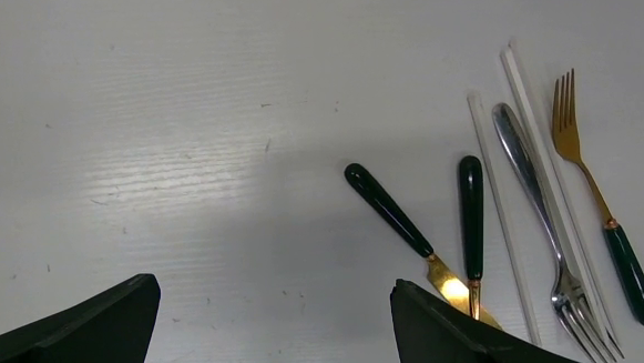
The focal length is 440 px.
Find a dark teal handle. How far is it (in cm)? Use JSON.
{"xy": [364, 183], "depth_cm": 28.3}
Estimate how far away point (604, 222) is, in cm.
30.0
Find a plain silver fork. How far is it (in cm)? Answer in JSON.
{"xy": [569, 300], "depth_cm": 30.8}
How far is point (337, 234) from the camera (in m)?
0.295
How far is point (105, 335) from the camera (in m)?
0.110
